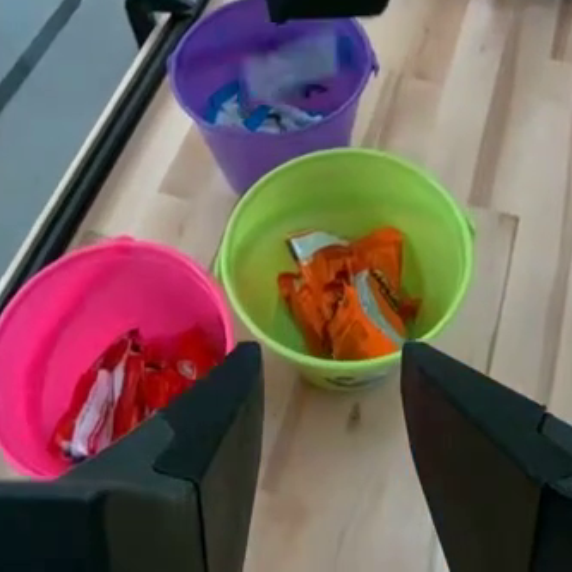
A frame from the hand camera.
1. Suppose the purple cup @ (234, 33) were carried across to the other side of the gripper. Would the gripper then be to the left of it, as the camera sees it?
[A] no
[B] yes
[B] yes
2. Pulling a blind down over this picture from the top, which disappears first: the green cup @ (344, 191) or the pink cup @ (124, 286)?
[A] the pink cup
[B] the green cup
[B] the green cup
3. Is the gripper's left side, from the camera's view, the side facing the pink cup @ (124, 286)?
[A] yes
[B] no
[A] yes
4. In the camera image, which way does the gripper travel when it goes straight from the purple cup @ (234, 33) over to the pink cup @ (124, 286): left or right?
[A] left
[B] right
[A] left
